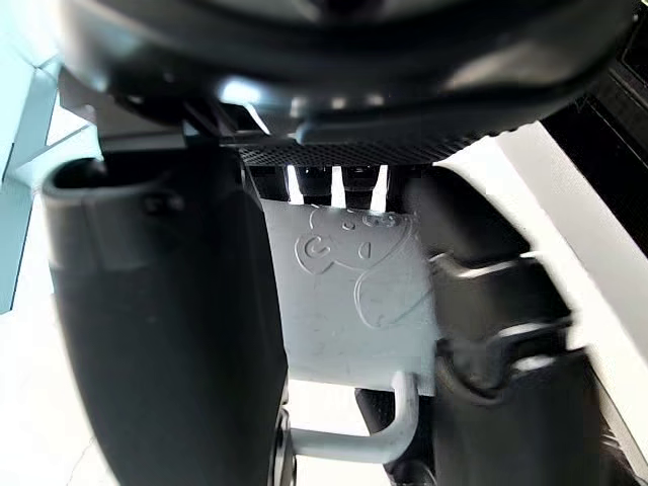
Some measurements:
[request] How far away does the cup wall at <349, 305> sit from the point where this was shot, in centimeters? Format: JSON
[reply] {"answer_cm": 9.3}
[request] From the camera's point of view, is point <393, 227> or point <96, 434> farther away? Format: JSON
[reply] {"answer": "point <393, 227>"}
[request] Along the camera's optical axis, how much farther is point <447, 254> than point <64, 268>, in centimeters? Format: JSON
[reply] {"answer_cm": 3.1}
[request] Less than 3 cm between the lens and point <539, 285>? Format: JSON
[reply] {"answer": false}
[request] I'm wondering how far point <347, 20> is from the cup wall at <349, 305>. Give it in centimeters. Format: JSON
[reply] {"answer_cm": 7.2}
